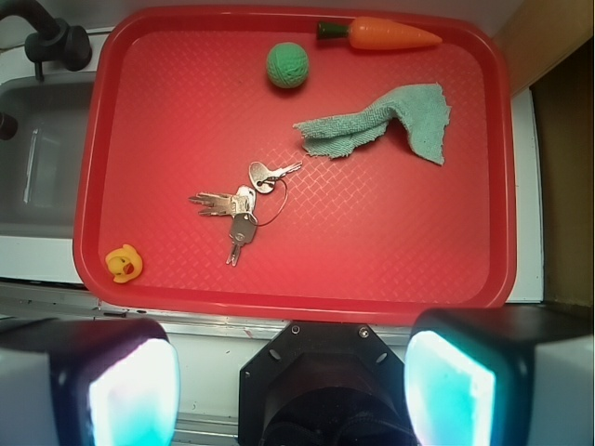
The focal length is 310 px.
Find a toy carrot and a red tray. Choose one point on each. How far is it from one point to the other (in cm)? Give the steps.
Toy carrot: at (381, 33), depth ≈ 29.9 cm
Red tray: at (401, 268), depth ≈ 29.7 cm
Offset in the image plane ≈ 23.7 cm
Depth offset = 29.9 - 29.7 = 0.2 cm
Total distance = √(offset in the image plane² + depth offset²) = √(23.7² + 0.2²) = 23.7 cm
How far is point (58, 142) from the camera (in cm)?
32.7
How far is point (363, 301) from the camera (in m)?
0.292
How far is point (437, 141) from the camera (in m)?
0.303
